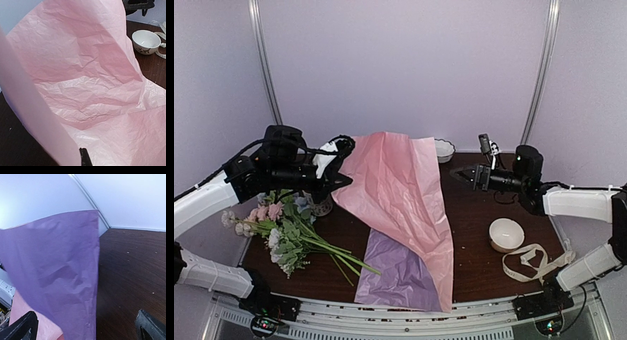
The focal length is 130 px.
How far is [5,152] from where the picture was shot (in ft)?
1.133

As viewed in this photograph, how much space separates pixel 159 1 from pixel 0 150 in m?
0.986

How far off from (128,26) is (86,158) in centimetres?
68.6

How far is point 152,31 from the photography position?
572 mm

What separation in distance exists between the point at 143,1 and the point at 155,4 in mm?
494

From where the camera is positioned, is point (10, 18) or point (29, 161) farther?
point (10, 18)

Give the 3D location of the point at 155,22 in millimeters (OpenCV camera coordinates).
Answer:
(405, -336, 595)

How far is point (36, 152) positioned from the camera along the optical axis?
33.7cm

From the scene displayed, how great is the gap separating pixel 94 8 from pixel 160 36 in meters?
0.543

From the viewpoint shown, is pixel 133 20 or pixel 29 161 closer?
pixel 29 161

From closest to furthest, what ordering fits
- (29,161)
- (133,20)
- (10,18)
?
(29,161), (10,18), (133,20)

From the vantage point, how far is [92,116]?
306 mm

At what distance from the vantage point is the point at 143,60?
0.468m

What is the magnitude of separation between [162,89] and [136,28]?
1.248ft

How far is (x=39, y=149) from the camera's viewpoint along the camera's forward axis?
34.2 cm

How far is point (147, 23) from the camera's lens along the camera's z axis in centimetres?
62.3

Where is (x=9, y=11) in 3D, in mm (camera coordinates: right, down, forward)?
(-331, -333, 467)

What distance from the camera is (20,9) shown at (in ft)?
1.700

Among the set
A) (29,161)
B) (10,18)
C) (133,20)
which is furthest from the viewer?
(133,20)

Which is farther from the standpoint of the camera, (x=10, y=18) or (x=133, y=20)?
(x=133, y=20)

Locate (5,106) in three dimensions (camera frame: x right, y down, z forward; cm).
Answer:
(-31.8, 9.4, 46.0)

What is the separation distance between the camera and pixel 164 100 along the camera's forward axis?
348 mm

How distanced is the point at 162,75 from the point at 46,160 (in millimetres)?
479
